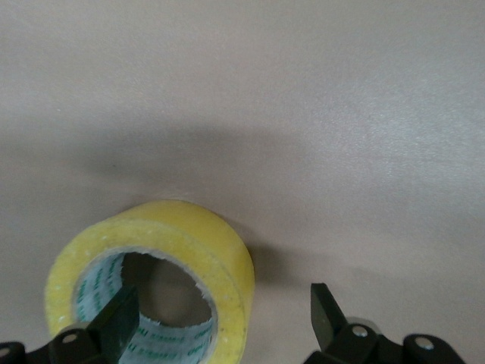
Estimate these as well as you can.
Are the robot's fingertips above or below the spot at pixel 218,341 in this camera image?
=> Above.
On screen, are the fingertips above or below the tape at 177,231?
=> Below.
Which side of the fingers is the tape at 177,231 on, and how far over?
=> Left: 0.020 m.
